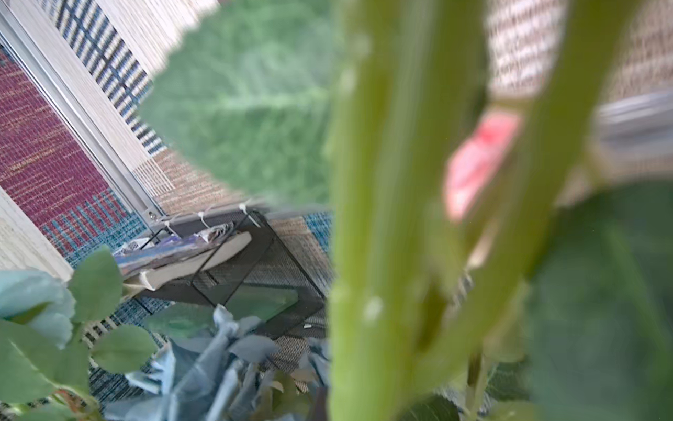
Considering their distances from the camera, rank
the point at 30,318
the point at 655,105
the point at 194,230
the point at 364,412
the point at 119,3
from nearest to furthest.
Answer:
1. the point at 364,412
2. the point at 655,105
3. the point at 30,318
4. the point at 119,3
5. the point at 194,230

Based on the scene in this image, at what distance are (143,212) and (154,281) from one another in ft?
1.270

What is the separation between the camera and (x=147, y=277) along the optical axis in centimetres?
43.2

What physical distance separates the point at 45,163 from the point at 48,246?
0.141 m

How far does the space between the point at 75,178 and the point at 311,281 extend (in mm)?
504

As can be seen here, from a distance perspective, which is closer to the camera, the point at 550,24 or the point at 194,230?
the point at 550,24

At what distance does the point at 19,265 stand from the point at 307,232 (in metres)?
0.520

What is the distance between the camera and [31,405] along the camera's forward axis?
20.4cm

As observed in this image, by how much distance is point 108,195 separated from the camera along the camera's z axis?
2.442 ft

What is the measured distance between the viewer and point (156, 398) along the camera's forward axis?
0.180m

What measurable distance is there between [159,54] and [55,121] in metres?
0.385

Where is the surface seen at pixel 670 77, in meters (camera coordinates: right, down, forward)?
(0.207, -0.077, 0.204)

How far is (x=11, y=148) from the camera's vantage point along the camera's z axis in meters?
0.651

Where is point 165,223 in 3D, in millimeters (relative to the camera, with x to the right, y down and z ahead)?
(-330, 24, 710)

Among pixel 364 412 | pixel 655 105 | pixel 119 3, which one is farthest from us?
pixel 119 3

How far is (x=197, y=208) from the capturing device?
66.8 cm

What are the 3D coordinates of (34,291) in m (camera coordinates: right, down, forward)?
(-0.183, 0.046, 0.227)

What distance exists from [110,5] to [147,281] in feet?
1.056

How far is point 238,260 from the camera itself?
20.17 inches

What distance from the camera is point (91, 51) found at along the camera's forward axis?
553mm

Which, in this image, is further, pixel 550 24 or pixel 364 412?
pixel 550 24

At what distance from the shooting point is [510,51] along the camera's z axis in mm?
245

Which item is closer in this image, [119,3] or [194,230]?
[119,3]
